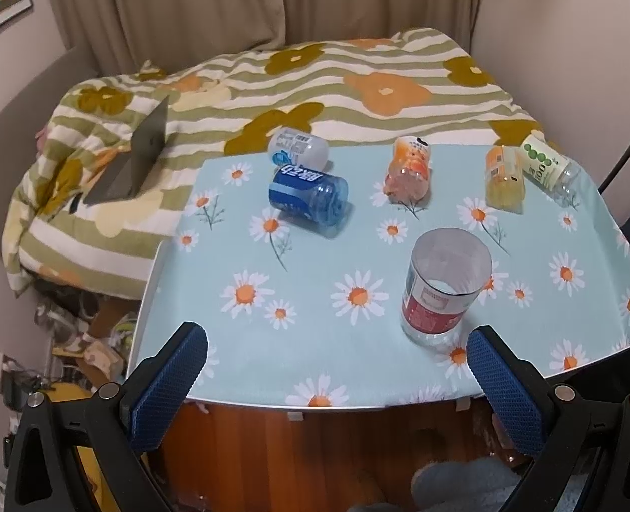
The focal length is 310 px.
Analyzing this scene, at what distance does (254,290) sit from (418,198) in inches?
9.63

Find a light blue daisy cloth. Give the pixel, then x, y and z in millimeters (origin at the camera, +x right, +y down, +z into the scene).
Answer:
[291,332], at (-27, 84, 332)

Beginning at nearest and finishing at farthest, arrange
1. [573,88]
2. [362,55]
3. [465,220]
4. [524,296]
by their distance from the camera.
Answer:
1. [524,296]
2. [465,220]
3. [573,88]
4. [362,55]

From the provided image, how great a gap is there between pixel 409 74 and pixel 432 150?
2.333 feet

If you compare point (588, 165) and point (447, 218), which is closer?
point (447, 218)

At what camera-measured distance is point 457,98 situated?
0.84 m

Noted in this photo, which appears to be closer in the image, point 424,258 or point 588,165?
point 424,258

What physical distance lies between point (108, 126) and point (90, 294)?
651 millimetres

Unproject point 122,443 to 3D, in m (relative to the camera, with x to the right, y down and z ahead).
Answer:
(-0.045, 0.044, 0.051)

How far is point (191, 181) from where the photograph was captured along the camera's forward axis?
77.2 cm

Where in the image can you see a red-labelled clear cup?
(441, 289)

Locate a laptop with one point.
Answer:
(140, 157)

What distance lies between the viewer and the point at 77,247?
73.9 cm

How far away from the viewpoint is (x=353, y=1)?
3.697 feet

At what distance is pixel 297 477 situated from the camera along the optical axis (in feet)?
2.65

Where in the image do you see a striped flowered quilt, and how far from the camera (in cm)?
(341, 86), 87.9 cm

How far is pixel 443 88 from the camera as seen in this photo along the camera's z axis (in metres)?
0.88

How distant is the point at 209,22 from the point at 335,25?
0.65 m

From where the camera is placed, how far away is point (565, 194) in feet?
1.26

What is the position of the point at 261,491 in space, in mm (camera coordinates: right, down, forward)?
(-193, 779, 790)

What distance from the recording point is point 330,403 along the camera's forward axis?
283mm
